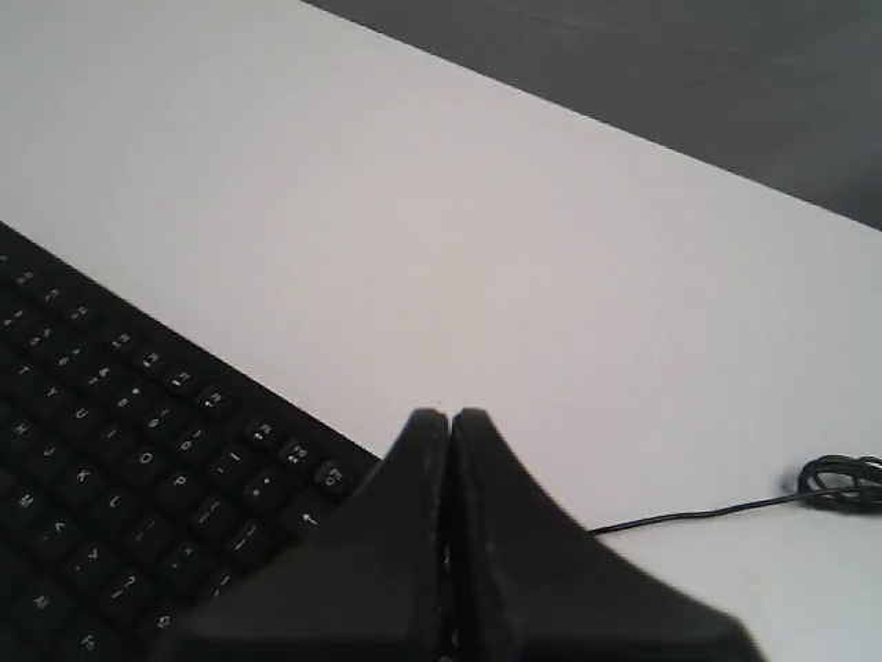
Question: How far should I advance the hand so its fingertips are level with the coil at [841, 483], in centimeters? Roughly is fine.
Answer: 19 centimeters

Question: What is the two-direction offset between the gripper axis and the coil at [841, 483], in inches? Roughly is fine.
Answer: Right by 8 inches; down by 5 inches

